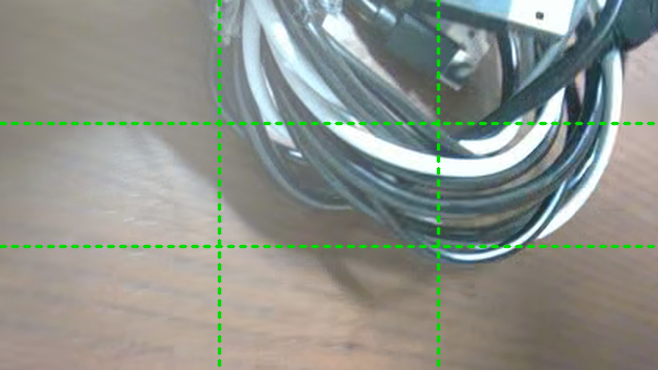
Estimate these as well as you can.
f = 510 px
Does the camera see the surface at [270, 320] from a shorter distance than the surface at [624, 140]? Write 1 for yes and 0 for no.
1
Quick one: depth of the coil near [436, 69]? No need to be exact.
Roughly 0.12 meters.
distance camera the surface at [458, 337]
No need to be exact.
It's roughly 0.14 meters from the lens.
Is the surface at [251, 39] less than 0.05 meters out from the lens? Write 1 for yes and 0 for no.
0
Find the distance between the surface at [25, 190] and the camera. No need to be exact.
The camera is 0.08 meters from the surface at [25, 190].
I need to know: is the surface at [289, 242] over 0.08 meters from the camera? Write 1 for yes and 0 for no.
1
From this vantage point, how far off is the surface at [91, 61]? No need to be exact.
The depth is 0.09 meters.
